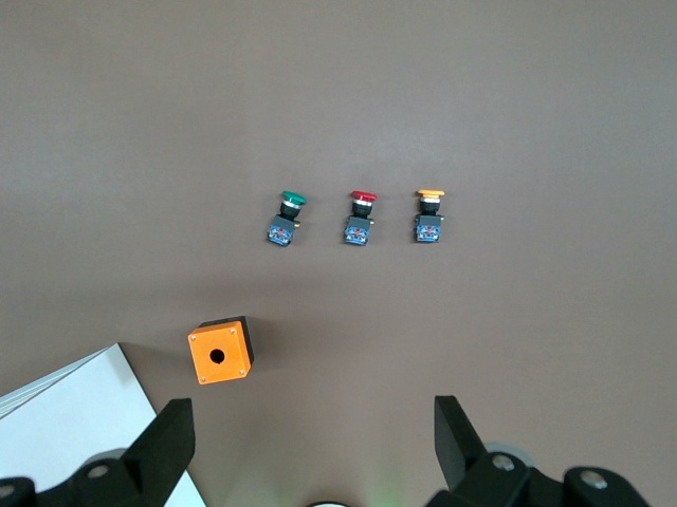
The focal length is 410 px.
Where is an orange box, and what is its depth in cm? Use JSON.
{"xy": [219, 343], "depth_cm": 59.7}
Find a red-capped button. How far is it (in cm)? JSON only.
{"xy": [365, 195], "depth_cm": 60.9}
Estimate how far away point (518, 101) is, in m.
0.61
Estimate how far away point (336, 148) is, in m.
0.62
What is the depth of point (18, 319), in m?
0.65
